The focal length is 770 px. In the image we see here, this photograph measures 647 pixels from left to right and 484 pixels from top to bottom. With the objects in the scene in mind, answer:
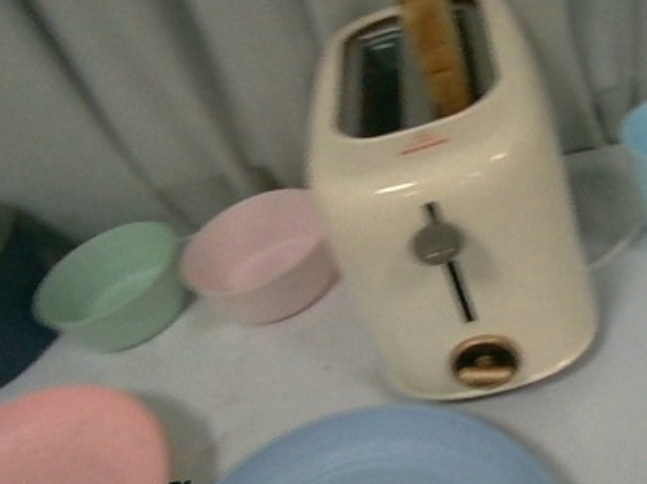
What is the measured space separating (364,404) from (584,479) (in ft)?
0.486

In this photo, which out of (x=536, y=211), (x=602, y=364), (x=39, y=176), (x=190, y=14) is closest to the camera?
(x=536, y=211)

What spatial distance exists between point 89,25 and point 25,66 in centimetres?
5.9

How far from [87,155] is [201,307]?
15.3cm

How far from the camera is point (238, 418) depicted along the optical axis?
507 mm

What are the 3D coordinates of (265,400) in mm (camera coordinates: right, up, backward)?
(-38, -106, -509)

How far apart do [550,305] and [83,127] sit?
40.2 cm

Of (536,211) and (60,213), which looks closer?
(536,211)

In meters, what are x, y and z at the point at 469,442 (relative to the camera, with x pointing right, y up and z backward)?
(0.079, -0.108, -0.397)

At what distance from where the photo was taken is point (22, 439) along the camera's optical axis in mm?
550

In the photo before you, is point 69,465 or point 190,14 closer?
point 69,465

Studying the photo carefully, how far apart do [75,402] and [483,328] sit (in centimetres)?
30.0

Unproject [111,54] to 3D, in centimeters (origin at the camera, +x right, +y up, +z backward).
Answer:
(-15.0, 13.3, -58.3)

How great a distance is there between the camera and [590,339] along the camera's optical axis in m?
0.421

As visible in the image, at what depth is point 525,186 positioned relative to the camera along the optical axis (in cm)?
35.6

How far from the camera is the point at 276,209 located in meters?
0.619

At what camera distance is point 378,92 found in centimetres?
44.6

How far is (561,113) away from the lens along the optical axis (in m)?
0.552

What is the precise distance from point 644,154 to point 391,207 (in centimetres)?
17.6

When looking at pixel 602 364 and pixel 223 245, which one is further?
pixel 223 245

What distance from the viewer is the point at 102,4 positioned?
0.555 m

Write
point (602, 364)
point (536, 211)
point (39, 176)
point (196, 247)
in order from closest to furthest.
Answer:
point (536, 211) < point (602, 364) < point (196, 247) < point (39, 176)

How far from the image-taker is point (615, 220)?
513mm
